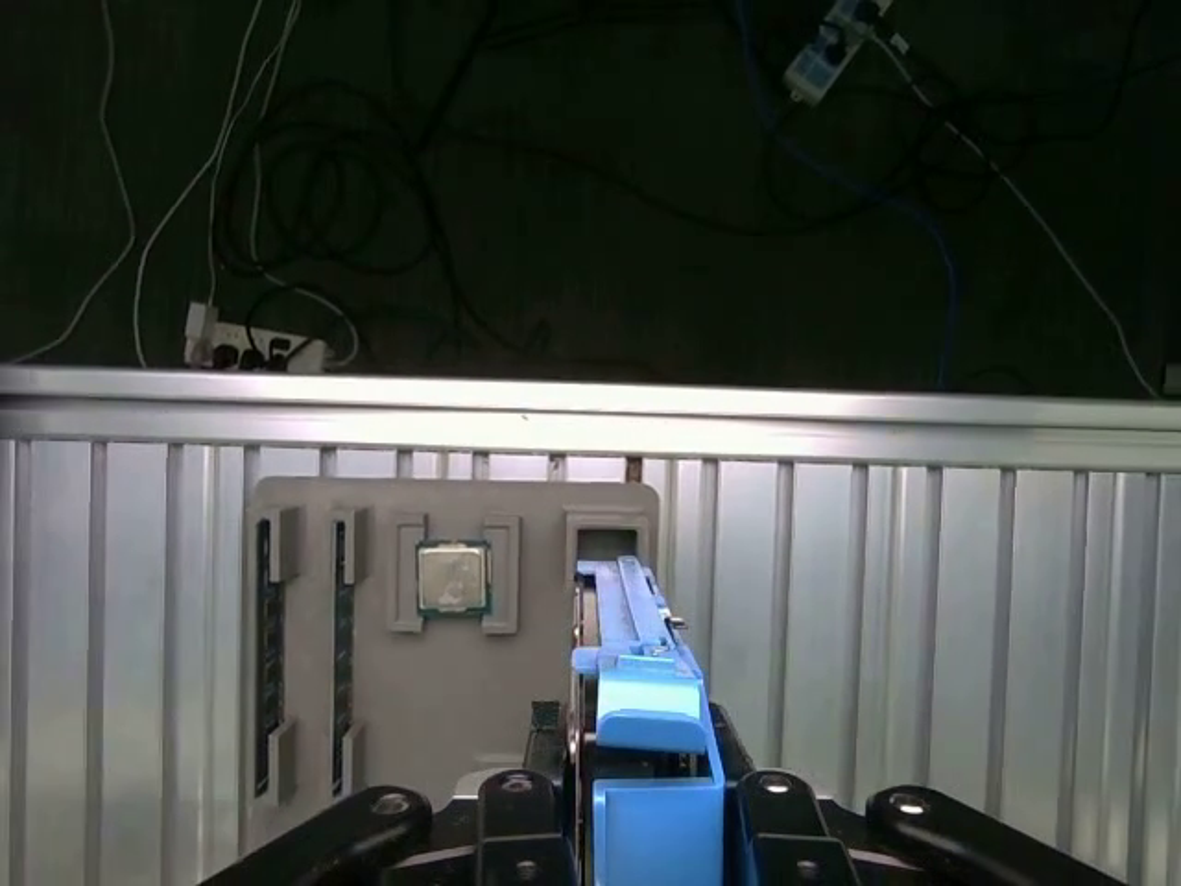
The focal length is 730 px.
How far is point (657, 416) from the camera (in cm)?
38.2
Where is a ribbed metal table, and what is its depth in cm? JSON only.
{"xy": [923, 610], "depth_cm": 38.5}
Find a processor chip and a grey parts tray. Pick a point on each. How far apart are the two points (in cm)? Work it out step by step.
Processor chip: pixel (453, 580), depth ~ 36.0 cm
Grey parts tray: pixel (453, 739), depth ~ 37.5 cm
Gap in the image plane ~ 8.5 cm
Depth gap = 37.5 - 36.0 = 1.5 cm
Total distance = sqrt(gap in the image plane**2 + depth gap**2) = sqrt(8.5**2 + 1.5**2) = 8.6 cm
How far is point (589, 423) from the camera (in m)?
0.381
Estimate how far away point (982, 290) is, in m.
1.218
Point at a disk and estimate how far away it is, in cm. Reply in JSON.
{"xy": [639, 691], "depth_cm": 13.2}
